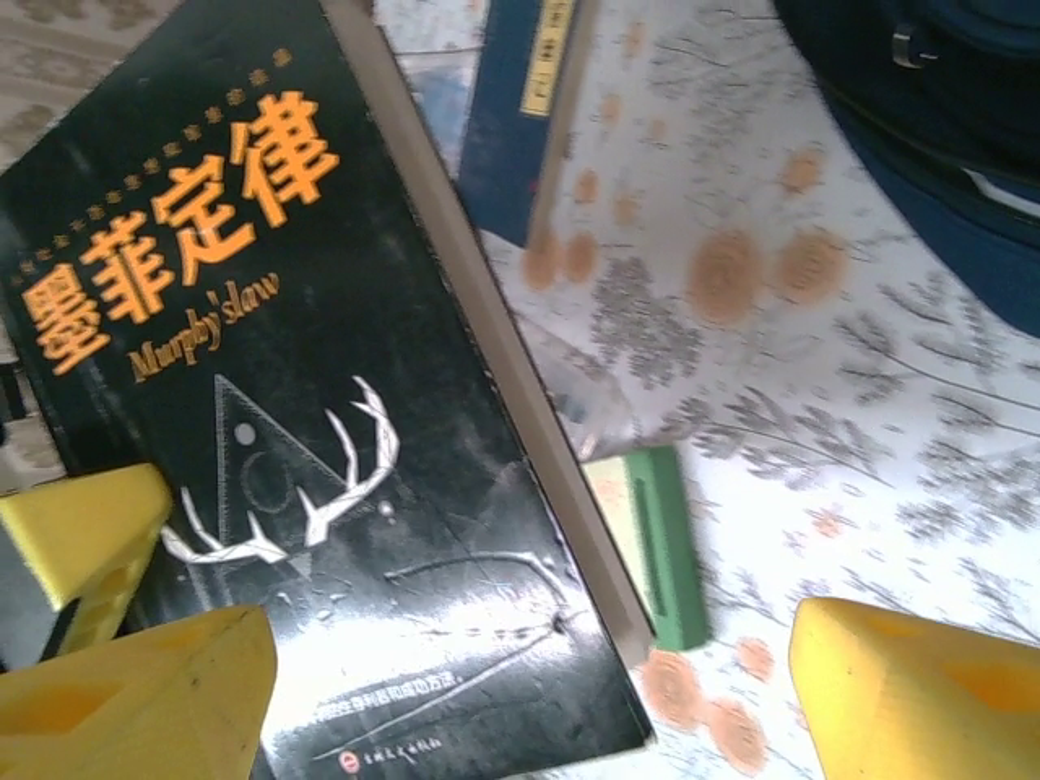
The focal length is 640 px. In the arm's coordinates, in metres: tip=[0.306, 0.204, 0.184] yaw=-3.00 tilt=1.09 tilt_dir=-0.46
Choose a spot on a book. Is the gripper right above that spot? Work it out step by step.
Book: pixel (254, 307)
Where the gripper would land: (1023, 530)
Error right in the picture ≈ -0.088 m
Error up in the picture ≈ 0.064 m
Picture right, in the arm's axes = (cos(yaw), sin(yaw)) = (cos(-3.00), sin(-3.00)) = (-0.990, -0.141)
Picture up, in the arm's axes = (-sin(yaw), cos(yaw)) = (0.141, -0.990)
Move = error right × picture right + error up × picture up = -0.088 × (-0.990, -0.141) + 0.064 × (0.141, -0.990) = (0.096, -0.051) m
New position = tip + move = (0.306, 0.204) + (0.096, -0.051) = (0.402, 0.153) m
Distance to move = √(0.096² + (-0.051)²) = 0.109 m
Lined up (within 0.02 m)? 0.109 ≥ 0.02, so no
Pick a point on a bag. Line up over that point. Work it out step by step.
Bag: pixel (930, 82)
Where the gripper would land: (1023, 530)
Error right in the picture ≈ 0.005 m (measured in the arm's xy plane; from this camera angle, the point appears left of the landing spot)
Error up in the picture ≈ 0.121 m
Picture right, in the arm's axes = (cos(yaw), sin(yaw)) = (cos(-3.00), sin(-3.00)) = (-0.990, -0.141)
Picture up, in the arm's axes = (-sin(yaw), cos(yaw)) = (0.141, -0.990)
Move = error right × picture right + error up × picture up = 0.005 × (-0.990, -0.141) + 0.121 × (0.141, -0.990) = (0.012, -0.120) m
New position = tip + move = (0.306, 0.204) + (0.012, -0.120) = (0.318, 0.084) m
Distance to move = √(0.012² + (-0.120)²) = 0.121 m
Already lined up (within 0.02 m)? 0.121 ≥ 0.02, so no
